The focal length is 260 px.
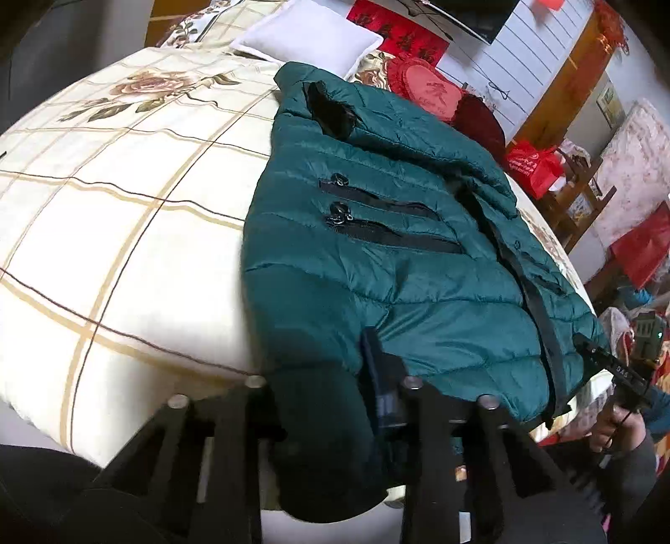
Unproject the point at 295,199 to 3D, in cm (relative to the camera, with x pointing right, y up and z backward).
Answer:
(-2.2, 4.7, -15.1)

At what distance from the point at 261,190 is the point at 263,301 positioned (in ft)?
0.278

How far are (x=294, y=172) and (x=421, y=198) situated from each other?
4.62 inches

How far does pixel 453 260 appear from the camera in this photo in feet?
0.534

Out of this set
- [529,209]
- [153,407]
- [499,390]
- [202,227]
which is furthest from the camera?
[529,209]

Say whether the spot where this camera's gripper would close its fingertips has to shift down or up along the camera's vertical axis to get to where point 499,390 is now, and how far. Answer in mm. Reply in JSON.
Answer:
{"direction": "down", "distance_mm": 26}

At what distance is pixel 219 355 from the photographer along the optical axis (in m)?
0.104

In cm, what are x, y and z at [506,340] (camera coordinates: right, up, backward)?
(10.5, -3.8, -12.8)

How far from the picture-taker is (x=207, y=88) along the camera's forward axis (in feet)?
0.914

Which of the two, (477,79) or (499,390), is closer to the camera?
(499,390)

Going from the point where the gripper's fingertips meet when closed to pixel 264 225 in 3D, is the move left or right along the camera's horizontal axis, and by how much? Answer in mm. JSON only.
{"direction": "left", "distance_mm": 35}

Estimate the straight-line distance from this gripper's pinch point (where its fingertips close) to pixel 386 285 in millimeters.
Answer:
42

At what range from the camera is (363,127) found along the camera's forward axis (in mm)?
206

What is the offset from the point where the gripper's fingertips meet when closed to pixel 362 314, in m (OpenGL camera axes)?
(0.014, 0.018, 0.010)

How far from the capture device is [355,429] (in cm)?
7.1

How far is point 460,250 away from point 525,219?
494 millimetres

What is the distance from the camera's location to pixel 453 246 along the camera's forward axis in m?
0.184

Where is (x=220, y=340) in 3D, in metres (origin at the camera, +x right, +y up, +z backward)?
(-0.050, -0.028, -0.108)

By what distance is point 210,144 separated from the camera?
193 millimetres

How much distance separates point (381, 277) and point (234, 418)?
0.323ft

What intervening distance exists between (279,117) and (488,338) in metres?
0.277

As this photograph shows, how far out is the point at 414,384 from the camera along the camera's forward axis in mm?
79

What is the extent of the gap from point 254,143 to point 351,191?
116 mm

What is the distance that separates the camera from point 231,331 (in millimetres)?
113

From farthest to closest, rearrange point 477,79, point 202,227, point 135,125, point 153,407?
point 477,79 > point 135,125 > point 202,227 > point 153,407

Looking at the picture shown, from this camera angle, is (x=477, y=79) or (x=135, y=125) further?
(x=477, y=79)

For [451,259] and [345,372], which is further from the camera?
[451,259]
